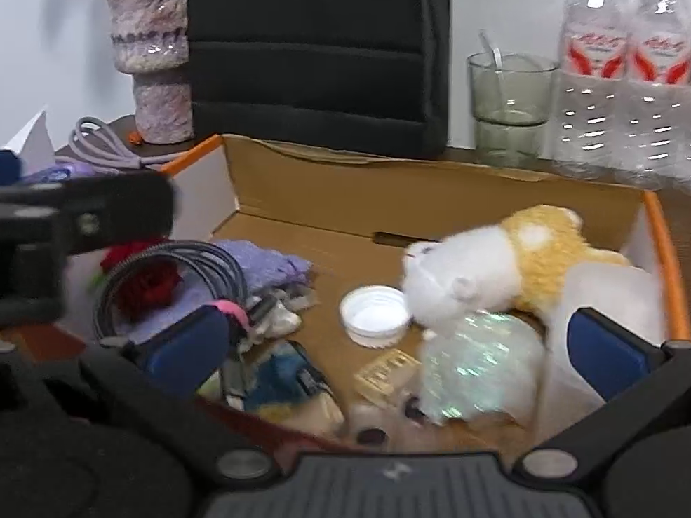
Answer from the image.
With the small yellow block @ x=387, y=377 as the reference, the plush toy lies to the right in the picture.
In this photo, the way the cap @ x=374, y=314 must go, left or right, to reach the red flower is left.
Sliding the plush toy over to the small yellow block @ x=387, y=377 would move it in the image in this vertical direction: down.
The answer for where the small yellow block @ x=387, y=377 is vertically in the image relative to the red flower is down.
